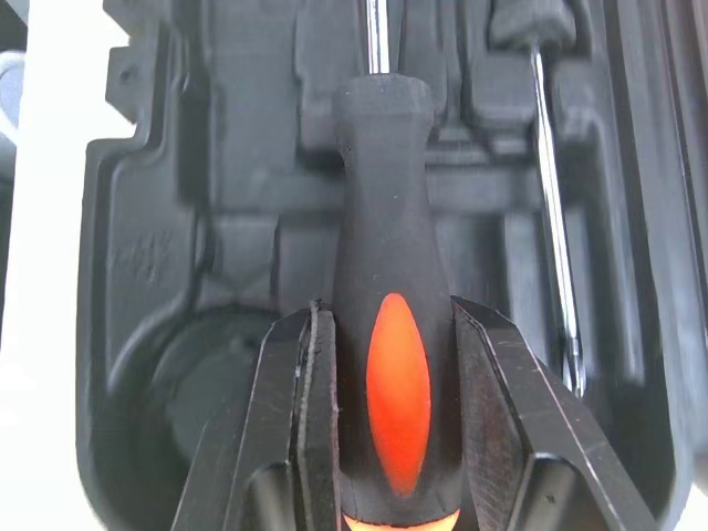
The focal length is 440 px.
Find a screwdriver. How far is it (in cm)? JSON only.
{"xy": [392, 309], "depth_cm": 8.0}
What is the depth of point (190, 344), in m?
0.114
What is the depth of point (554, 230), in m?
0.113
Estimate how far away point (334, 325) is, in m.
0.082
